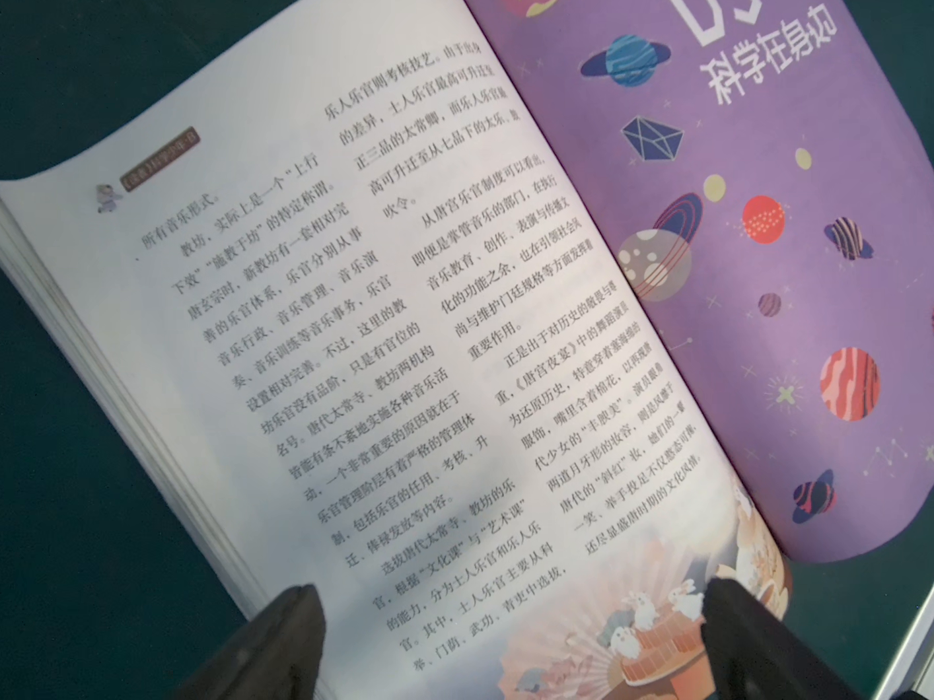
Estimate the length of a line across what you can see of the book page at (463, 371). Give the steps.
Actual size: about 16.3 cm
Endpoints: (193, 529), (623, 278)
Size in pixels = sqrt((623 - 193)^2 + (529 - 278)^2) = 498 px
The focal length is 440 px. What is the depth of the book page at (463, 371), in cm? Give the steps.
Depth = focal length * actual size / size in pixels = 440 * 16.3 / 498 = 14.4 cm
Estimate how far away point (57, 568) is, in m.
0.138
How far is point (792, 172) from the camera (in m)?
0.165
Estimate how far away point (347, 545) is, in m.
0.144
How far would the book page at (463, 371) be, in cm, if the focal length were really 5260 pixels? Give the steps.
Depth = focal length * actual size / size in pixels = 5260 * 16.3 / 498 = 172.2 cm
